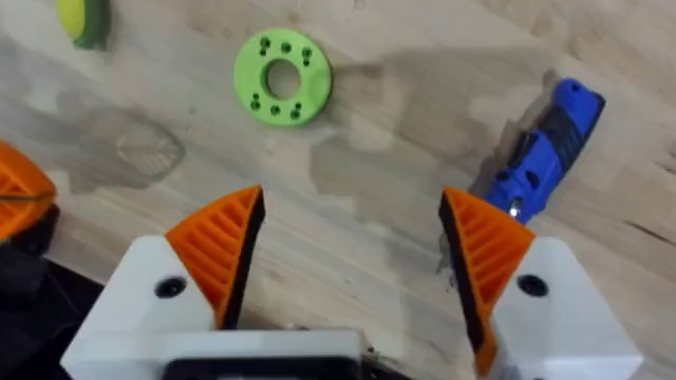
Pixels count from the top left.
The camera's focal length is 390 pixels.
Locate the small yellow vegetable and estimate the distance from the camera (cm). column 83, row 19, 33.1 centimetres
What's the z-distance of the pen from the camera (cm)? no pen in this image
